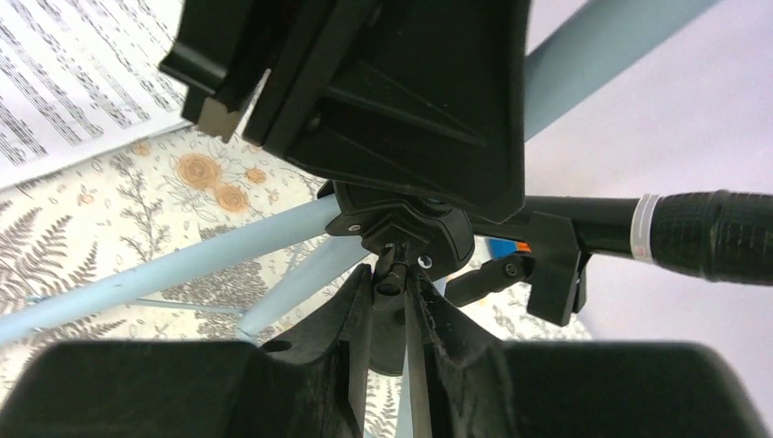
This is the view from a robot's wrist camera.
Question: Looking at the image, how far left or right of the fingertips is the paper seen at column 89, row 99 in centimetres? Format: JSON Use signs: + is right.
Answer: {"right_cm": -27.4}

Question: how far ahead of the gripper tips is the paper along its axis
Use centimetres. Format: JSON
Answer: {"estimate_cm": 23.3}

